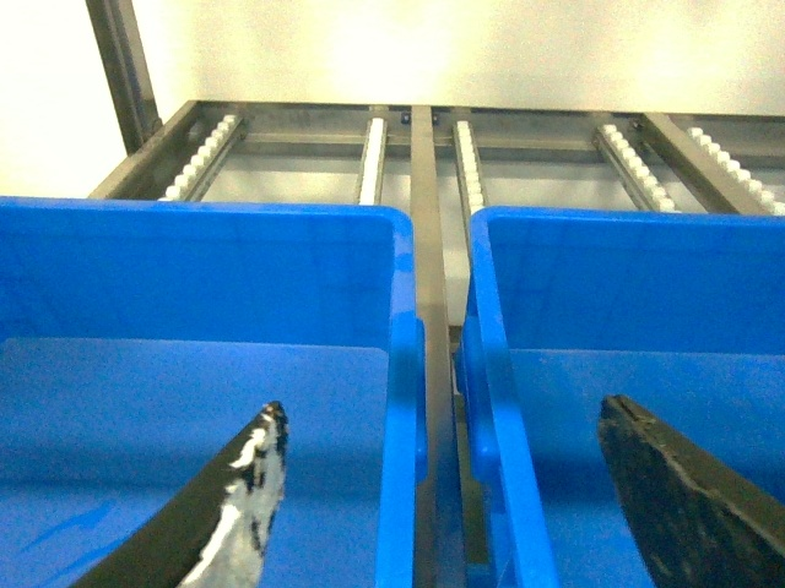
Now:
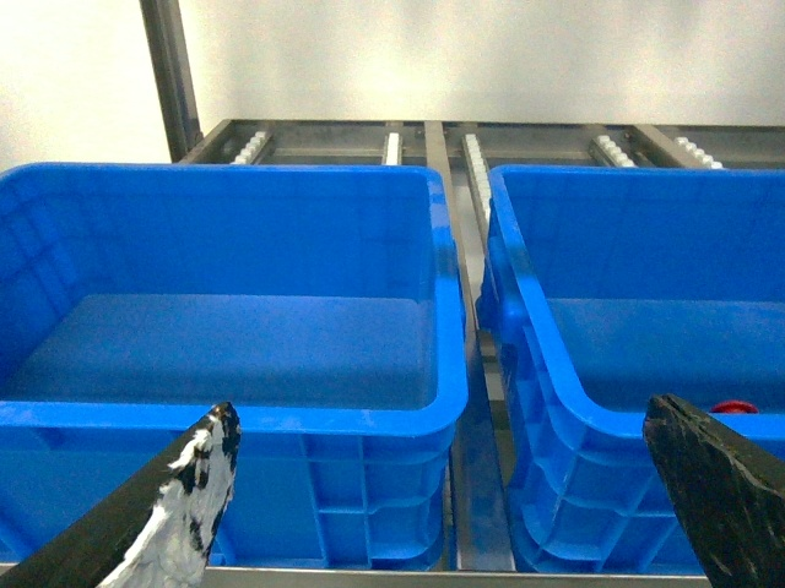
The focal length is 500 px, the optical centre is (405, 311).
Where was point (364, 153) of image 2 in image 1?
[345, 140]
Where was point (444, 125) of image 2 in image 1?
[434, 110]
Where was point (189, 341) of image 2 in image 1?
[120, 402]
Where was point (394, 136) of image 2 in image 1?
[378, 122]
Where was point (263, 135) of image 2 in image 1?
[232, 119]
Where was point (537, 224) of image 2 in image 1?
[528, 274]
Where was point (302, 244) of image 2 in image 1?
[251, 290]
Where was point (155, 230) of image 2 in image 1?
[75, 273]
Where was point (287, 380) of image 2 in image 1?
hidden
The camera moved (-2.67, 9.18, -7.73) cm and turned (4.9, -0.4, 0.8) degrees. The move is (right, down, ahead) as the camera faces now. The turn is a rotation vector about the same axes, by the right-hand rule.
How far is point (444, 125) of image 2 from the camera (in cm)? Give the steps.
Match in image 1: (434, 110)
Lens distortion: small
With the camera's turn undone = (434, 110) rotated by (-4.9, 0.4, -0.8) degrees = (434, 158)
Disparity in y = 158 − 125 = 33 px
Pixels from centre = 158 − 311 = -153 px
Depth = (focal length × move down − pixels from centre × move ahead) ÷ disparity = (500 × 9.18 − (-153) × (-7.73)) ÷ 33 = (4590 − 1182.69) ÷ 33 = 3407.31 ÷ 33 = 103.3 cm
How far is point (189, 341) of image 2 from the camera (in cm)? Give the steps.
Match in image 1: (120, 402)
Lens distortion: small
With the camera's turn undone = (120, 402) rotated by (-4.9, 0.4, -0.8) degrees = (121, 451)
Disparity in y = 451 − 341 = 110 px
Pixels from centre = 451 − 311 = 140 px
Depth = (focal length × move down − pixels from centre × move ahead) ÷ disparity = (500 × 9.18 − 140 × (-7.73)) ÷ 110 = (4590 − (-1082.2)) ÷ 110 = 5672.2 ÷ 110 = 51.6 cm
